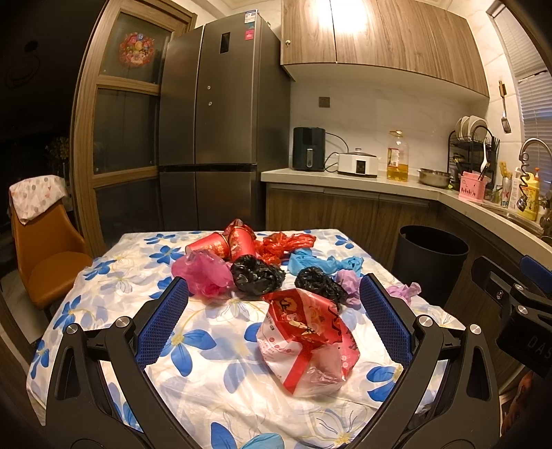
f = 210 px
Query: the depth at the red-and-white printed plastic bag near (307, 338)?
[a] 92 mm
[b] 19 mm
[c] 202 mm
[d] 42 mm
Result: [c]
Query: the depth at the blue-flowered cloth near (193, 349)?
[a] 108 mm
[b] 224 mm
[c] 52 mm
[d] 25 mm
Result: [b]
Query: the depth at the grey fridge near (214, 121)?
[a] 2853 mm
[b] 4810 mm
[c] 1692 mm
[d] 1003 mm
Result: [d]
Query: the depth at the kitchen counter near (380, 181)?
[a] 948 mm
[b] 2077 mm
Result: [a]
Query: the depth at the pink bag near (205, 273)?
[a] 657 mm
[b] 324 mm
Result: [b]
